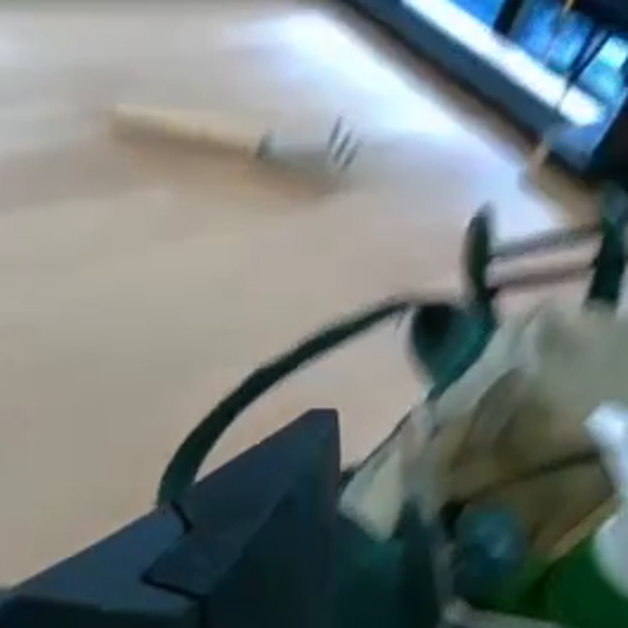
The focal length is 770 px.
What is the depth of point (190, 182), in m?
0.47
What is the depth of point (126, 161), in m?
0.46
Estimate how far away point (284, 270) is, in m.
0.44
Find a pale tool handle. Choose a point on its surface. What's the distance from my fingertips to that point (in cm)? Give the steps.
Where the fingertips would meet: at (488, 444), depth ≈ 11.0 cm
Pale tool handle: at (199, 128), depth ≈ 50.3 cm
Forward = object depth - fingertip depth = 50.3 - 11.0 = 39.3 cm
Right of the fingertips ≈ -15.4 cm
Down from the fingertips ≈ -13.9 cm
Straight-line distance = sqrt(forward^2 + right^2 + down^2) = sqrt(39.3^2 + (-15.4)^2 + (-13.9)^2) = 44.4 cm
